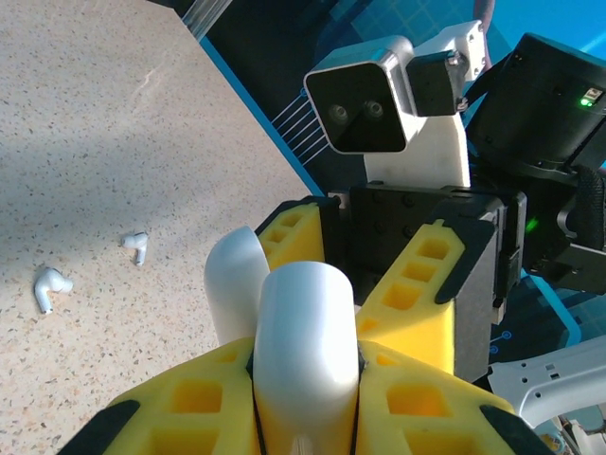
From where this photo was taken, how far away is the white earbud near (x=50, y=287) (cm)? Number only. 26.5
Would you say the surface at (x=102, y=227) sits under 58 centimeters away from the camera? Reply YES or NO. YES
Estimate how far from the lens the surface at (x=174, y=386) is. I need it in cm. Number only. 6.8
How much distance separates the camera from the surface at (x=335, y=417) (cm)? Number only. 6.4
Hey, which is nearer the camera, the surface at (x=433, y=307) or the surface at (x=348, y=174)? surface at (x=433, y=307)
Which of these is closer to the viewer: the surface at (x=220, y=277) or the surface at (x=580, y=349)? surface at (x=220, y=277)
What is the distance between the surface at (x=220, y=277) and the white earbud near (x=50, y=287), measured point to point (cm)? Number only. 23.7
